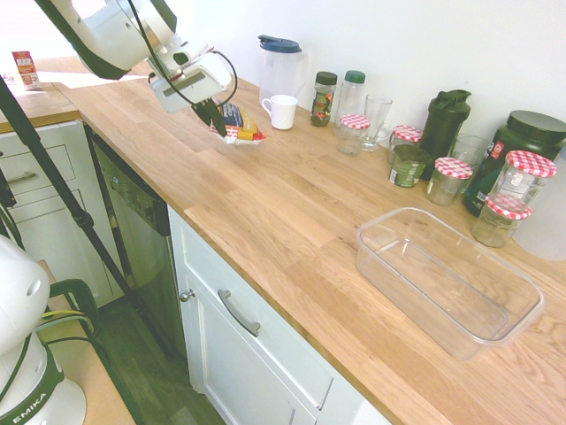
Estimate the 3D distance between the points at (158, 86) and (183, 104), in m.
0.065
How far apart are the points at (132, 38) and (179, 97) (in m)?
0.197
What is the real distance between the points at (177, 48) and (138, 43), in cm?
11.2
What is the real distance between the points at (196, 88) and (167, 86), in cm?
7.9
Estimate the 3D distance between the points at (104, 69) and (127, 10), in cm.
10.3
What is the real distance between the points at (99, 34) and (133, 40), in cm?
5.0
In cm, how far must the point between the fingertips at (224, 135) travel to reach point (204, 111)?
7.4
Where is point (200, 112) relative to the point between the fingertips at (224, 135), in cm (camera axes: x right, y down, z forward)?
-4.8, -4.2, -3.9
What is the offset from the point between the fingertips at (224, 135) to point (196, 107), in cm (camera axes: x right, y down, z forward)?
-5.4, -5.2, -4.6
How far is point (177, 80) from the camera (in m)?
0.719
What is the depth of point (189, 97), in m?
0.756
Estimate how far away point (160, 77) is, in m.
0.715
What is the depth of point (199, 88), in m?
0.727
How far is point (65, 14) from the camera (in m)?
0.471
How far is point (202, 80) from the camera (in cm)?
70.7
